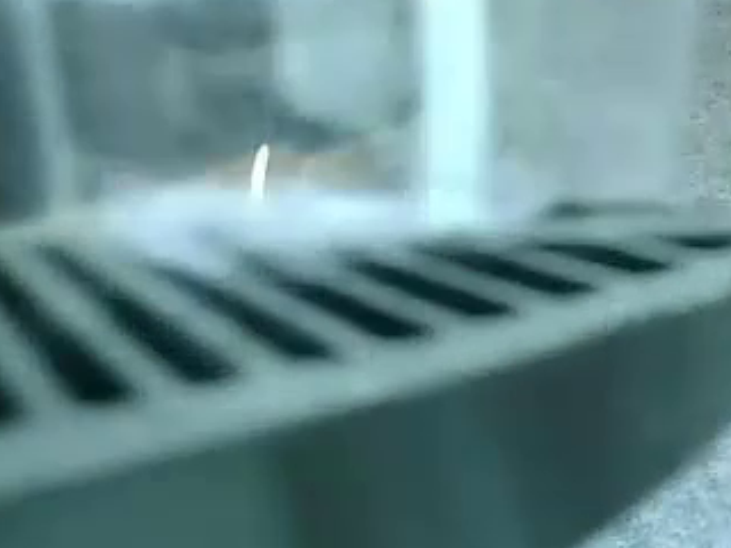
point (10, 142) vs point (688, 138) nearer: point (10, 142)
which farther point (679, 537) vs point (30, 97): point (679, 537)
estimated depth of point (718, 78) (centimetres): 36.3
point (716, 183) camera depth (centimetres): 31.7
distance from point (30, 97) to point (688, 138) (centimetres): 28.6
